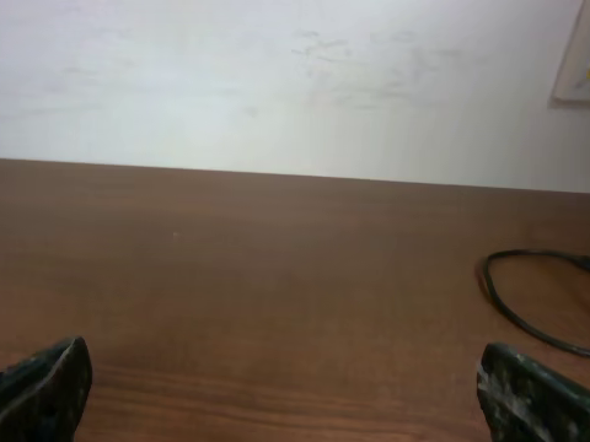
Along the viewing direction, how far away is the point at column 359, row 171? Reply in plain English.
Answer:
The point at column 359, row 171 sits 62.4 cm from the camera.
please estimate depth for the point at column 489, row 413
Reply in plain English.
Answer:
Seen from the camera, the point at column 489, row 413 lies at a depth of 9.1 cm.
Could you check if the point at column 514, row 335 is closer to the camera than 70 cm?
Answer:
yes
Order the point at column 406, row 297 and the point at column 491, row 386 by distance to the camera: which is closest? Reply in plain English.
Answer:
In the depth comparison of the point at column 406, row 297 and the point at column 491, row 386, the closer one is the point at column 491, row 386.
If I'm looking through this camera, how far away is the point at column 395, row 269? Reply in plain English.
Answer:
The distance from the camera to the point at column 395, row 269 comes out to 42.6 cm.
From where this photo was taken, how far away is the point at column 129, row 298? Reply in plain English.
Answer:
Looking through the camera, the point at column 129, row 298 is about 36.8 cm away.
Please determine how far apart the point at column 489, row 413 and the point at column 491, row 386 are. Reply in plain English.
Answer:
The point at column 491, row 386 lies at a distance from the point at column 489, row 413 of about 0.6 cm.
